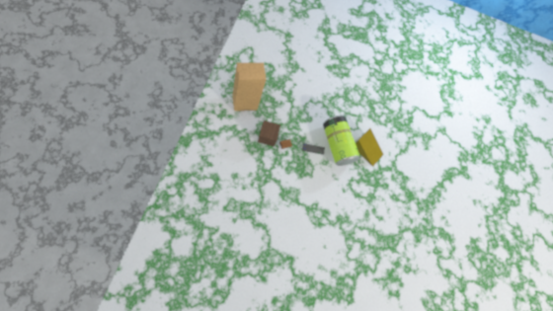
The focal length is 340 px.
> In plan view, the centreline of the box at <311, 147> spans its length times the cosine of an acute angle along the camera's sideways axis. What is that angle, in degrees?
7
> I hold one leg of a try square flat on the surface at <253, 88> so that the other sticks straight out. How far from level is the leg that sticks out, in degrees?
0
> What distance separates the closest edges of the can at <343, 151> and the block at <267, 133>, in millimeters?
121
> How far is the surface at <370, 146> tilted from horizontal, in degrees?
32
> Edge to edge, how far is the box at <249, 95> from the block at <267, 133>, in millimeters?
51
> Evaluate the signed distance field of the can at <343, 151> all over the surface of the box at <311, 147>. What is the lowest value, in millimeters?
13
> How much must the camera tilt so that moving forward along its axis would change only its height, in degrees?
22
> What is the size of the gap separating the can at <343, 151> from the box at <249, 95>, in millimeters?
180
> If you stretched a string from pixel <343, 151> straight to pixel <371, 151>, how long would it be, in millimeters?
110
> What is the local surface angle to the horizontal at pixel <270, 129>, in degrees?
0
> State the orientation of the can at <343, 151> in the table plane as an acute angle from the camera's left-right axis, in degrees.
76
